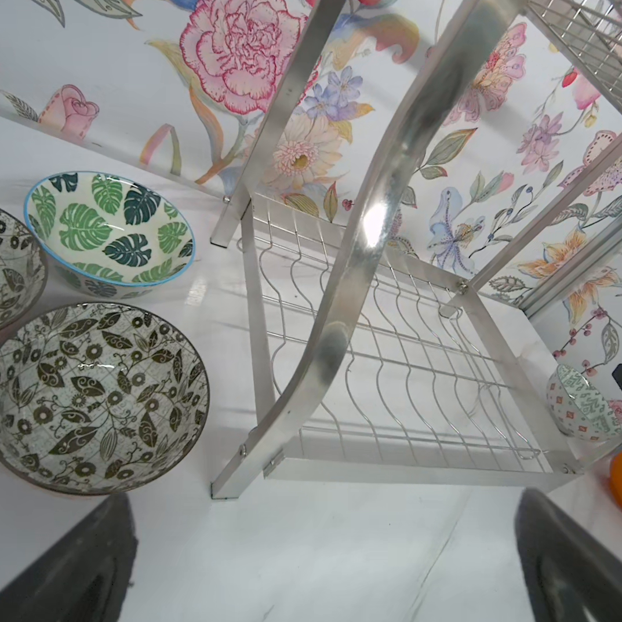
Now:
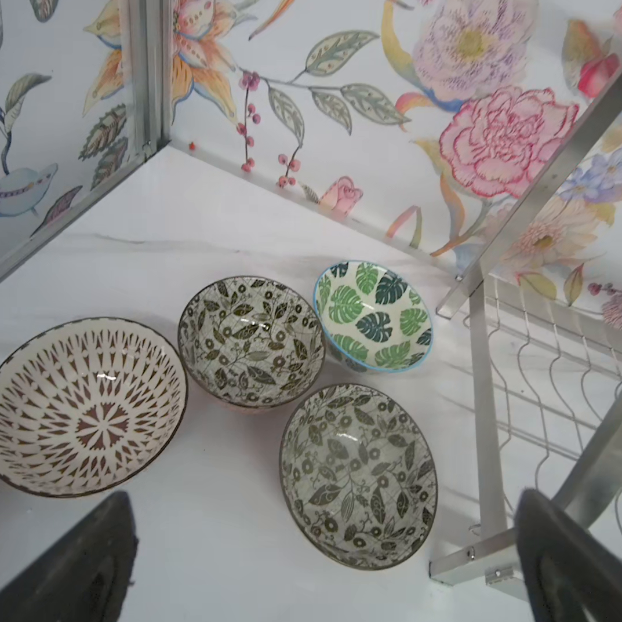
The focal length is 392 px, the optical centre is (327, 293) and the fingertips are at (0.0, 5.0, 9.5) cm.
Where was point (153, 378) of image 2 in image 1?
out of view
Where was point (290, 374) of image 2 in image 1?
[2, 313]
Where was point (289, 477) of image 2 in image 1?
[9, 431]
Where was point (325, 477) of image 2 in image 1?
[73, 422]
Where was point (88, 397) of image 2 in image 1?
out of view
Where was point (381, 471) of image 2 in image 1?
[149, 395]
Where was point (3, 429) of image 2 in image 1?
out of view
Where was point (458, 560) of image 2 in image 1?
[233, 466]
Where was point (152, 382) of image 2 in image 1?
out of view
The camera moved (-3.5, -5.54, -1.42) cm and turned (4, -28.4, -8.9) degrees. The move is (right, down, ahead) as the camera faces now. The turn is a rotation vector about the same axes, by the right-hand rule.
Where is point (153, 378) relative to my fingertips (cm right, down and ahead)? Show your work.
In image 1: out of view, so can't triangulate
Depth ≈ 29.4 cm
Right of the camera ≈ -13.0 cm
Down from the camera ≈ 6.0 cm
From the fingertips = (right, down, depth) - fingertips = (-13.0, 6.0, 29.4) - (0.0, 5.0, 9.5) = (-13.0, 1.0, 19.9) cm
Between the fingers? no
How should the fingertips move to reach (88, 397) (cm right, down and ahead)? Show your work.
In image 1: out of view, so can't triangulate
Depth ≈ 28.5 cm
Right of the camera ≈ -17.4 cm
Down from the camera ≈ 7.1 cm
From the fingertips = (right, down, depth) - fingertips = (-17.4, 7.1, 28.5) - (0.0, 5.0, 9.5) = (-17.4, 2.1, 19.0) cm
Between the fingers? no
